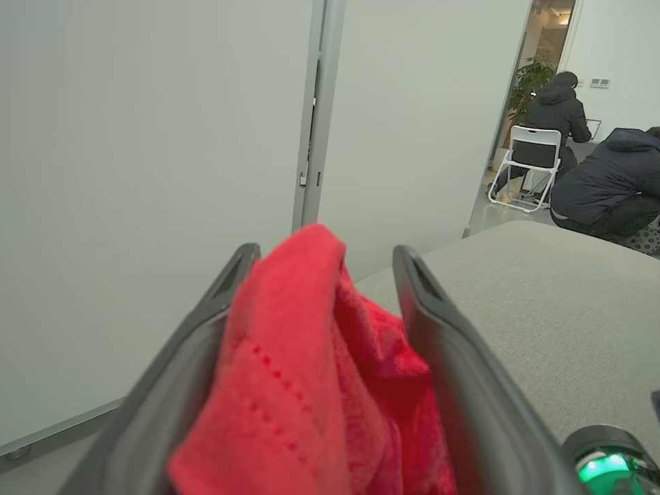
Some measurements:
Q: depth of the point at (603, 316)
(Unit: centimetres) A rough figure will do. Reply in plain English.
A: From the viewpoint of this photo, the point at (603, 316) is 58 centimetres away.
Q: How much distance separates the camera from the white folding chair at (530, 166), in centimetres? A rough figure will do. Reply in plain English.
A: From the lens, the white folding chair at (530, 166) is about 300 centimetres away.
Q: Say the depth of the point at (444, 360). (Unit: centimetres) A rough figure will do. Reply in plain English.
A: The point at (444, 360) appears at a camera distance of 7 centimetres.
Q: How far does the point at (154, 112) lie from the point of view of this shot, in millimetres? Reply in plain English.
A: From the lens, the point at (154, 112) is about 490 millimetres away.
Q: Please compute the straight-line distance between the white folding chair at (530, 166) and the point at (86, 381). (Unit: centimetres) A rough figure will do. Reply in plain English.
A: Between the white folding chair at (530, 166) and the point at (86, 381), the distance is 344 centimetres.
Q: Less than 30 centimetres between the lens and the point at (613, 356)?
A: No.
